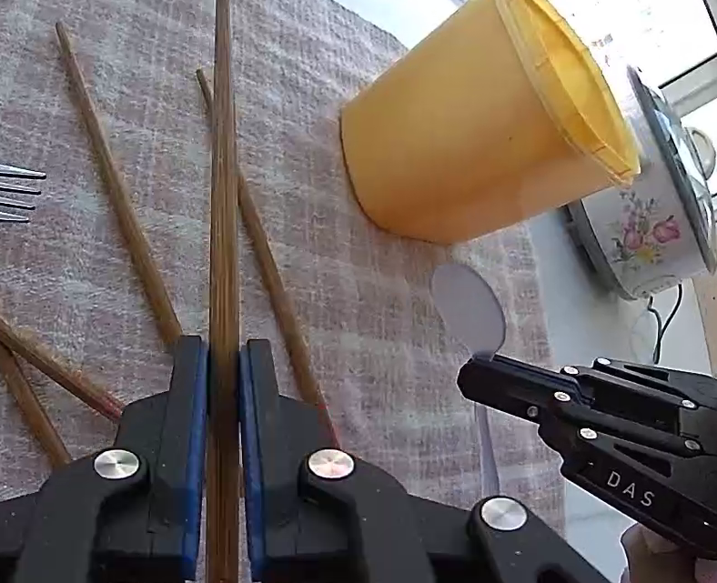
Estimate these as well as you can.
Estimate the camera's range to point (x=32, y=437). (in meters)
0.161 m
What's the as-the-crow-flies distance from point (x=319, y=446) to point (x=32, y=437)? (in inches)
4.9 in
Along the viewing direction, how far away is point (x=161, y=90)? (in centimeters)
24.3 cm
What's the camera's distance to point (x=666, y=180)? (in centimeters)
51.6 cm
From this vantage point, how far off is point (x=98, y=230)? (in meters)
0.201 m
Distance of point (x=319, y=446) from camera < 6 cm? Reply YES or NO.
NO
